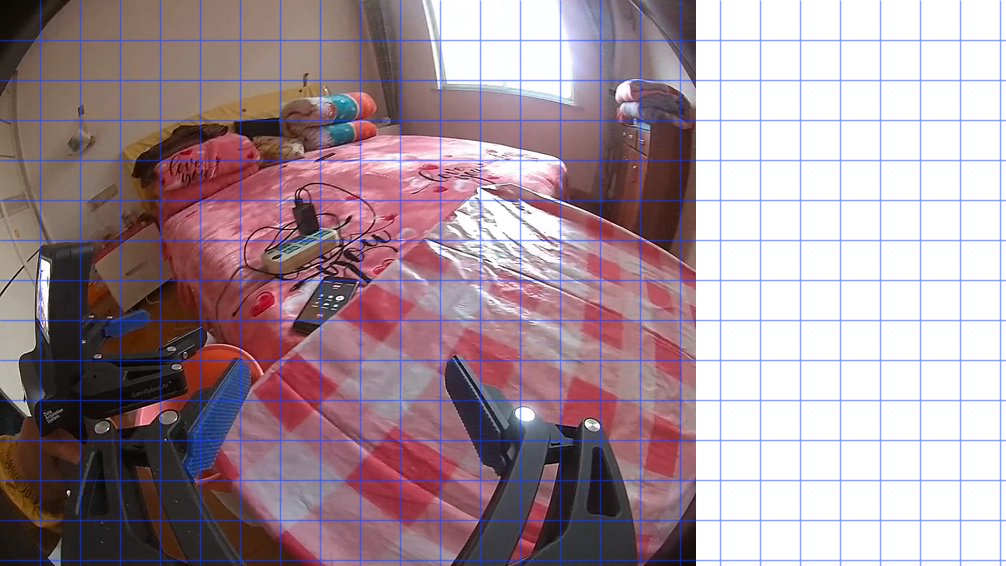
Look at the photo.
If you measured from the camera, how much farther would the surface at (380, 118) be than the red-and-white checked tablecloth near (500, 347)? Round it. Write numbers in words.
Two hundred thirty-two centimetres.
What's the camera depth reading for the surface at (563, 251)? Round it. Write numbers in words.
Twenty-eight centimetres.
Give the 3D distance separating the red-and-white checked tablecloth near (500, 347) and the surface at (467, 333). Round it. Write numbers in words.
Three centimetres.
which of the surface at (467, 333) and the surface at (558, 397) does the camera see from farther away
The surface at (467, 333).
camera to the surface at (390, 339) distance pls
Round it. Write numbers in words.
Twenty-four centimetres.
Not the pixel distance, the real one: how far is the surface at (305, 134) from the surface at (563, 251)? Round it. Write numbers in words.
One hundred ninety centimetres.
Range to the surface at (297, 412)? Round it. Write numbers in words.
Twenty centimetres.
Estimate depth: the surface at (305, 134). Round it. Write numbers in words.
One hundred seventy-one centimetres.
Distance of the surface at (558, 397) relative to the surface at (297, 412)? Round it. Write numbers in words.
Twenty-one centimetres.
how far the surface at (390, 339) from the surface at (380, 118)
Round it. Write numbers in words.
Three hundred centimetres.
